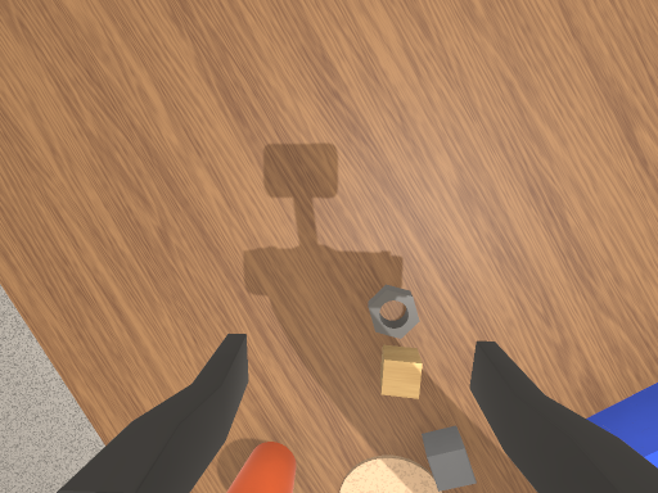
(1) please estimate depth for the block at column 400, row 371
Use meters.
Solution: about 0.296 m
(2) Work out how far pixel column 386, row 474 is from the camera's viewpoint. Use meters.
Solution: about 0.338 m
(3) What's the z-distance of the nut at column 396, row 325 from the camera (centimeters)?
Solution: about 30.9 cm
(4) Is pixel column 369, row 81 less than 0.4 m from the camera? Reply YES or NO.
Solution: YES
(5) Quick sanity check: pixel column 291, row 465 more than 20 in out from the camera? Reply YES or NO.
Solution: NO
